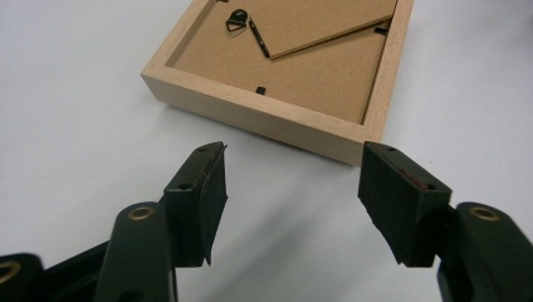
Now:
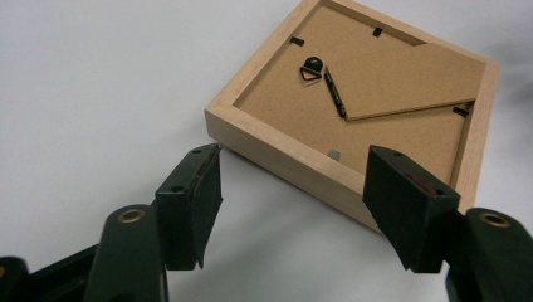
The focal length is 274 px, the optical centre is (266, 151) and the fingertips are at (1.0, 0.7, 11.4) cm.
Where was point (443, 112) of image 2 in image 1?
[364, 34]
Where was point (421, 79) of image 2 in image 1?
[339, 7]
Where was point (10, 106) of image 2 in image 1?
out of view
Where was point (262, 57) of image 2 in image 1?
[188, 19]
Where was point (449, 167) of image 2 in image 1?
[369, 82]
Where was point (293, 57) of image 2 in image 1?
[219, 13]
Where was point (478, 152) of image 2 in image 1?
[394, 63]
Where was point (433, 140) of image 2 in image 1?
[354, 61]
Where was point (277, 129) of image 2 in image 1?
[208, 78]
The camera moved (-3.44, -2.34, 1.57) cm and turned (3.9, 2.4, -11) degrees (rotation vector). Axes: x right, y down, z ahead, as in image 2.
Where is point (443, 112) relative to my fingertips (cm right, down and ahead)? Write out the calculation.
Match in image 1: (364, 34)
Lens distortion: small
Without the rotation = (364, 34) rotated by (-3.9, -2.4, 11) degrees = (367, 76)
Disparity in x = 367 − 443 = -76 px
Pixels from centre = 367 − 266 = 101 px
Depth = (focal length × move right − pixels from centre × move ahead) / disparity = (274 × (-3.44) − 101 × 1.57) / (-76) = (-942.56 − 158.57) / (-76) = -1101.13 / (-76) = 14.5 cm
Right of the camera = (x − centre x) × depth / focal length = (443 − 266) × 14.5 / 274 = 9.4 cm
Down from the camera = (y − centre y) × depth / focal length = (112 − 151) × 14.5 / 274 = -2.1 cm
From the fingertips = (right, down, depth) − fingertips = (9.4, -2.1, 14.5) − (1.0, 0.7, 11.4) = (8.4, -2.8, 3.1) cm
Is that point where the fingertips would close? no
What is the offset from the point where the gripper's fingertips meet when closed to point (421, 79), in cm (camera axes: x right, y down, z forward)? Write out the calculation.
Match in image 1: (339, 7)
Lens distortion: small
Without the rotation = (339, 7) rotated by (-3.9, -2.4, 11) degrees = (348, 46)
Disparity in x = 348 − 421 = -73 px
Pixels from centre = 348 − 266 = 82 px
Depth = (focal length × move right − pixels from centre × move ahead) / disparity = (274 × (-3.44) − 82 × 1.57) / (-73) = (-942.56 − 128.74) / (-73) = -1071.3 / (-73) = 14.7 cm
Right of the camera = (x − centre x) × depth / focal length = (421 − 266) × 14.7 / 274 = 8.3 cm
Down from the camera = (y − centre y) × depth / focal length = (79 − 151) × 14.7 / 274 = -3.9 cm
From the fingertips = (right, down, depth) − fingertips = (8.3, -3.9, 14.7) − (1.0, 0.7, 11.4) = (7.3, -4.6, 3.3) cm
Is that point where the fingertips would close? no
